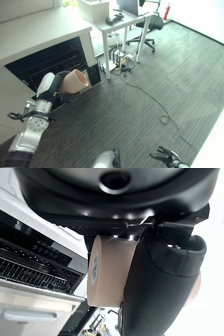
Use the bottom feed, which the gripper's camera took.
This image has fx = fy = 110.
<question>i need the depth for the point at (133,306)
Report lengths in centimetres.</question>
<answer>The depth is 7.3 cm.</answer>
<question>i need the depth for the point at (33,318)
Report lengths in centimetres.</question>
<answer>It's 32.4 cm away.</answer>
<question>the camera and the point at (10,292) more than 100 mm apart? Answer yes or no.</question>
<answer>yes</answer>
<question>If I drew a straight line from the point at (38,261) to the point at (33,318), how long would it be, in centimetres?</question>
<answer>Best guess: 31.3 cm.</answer>
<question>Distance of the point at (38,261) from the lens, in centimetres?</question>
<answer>That's 54.7 cm.</answer>
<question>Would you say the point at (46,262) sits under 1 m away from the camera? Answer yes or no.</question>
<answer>yes</answer>
